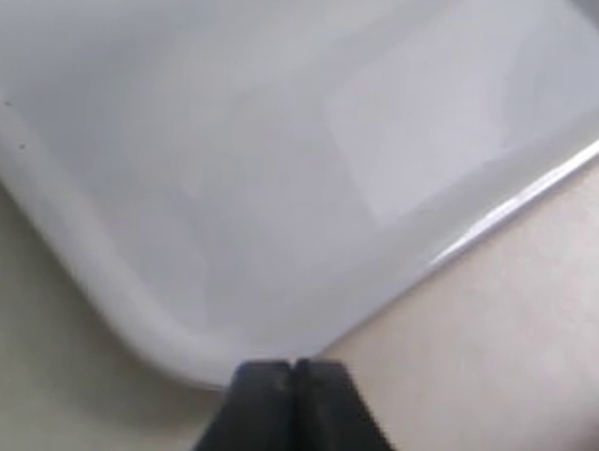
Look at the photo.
> Is the gap between the camera and the surface at 292,351 smaller than 500 millimetres? (Y/N)
Y.
> Which sits further from the lens, the surface at 513,22 or the surface at 92,30?
The surface at 513,22.
> Is the surface at 507,136 or is the surface at 22,38 the farther one from the camera?
The surface at 507,136.
> Depth reading at the surface at 331,187? Spell it out.
Two hundred eighty-one millimetres.
